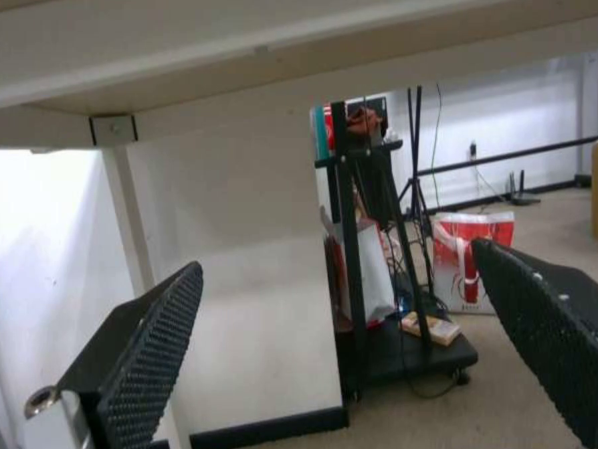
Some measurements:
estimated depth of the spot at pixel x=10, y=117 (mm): 469
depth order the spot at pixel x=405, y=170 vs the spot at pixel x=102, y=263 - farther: spot at pixel x=405, y=170
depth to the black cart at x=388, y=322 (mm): 1224
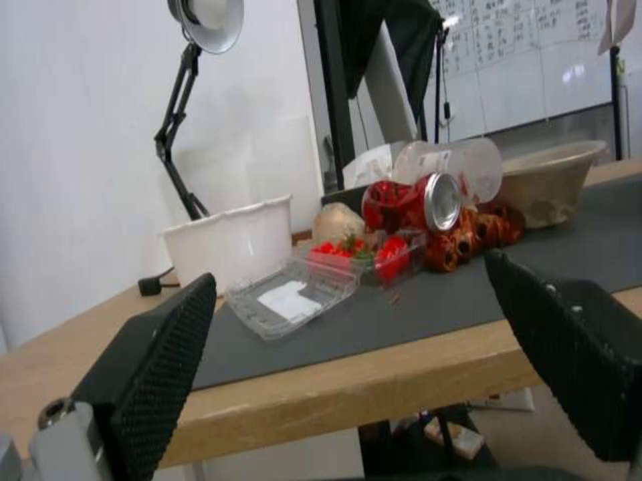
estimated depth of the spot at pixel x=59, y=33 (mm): 812
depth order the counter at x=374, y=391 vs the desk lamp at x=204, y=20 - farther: desk lamp
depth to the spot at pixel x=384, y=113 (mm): 1516
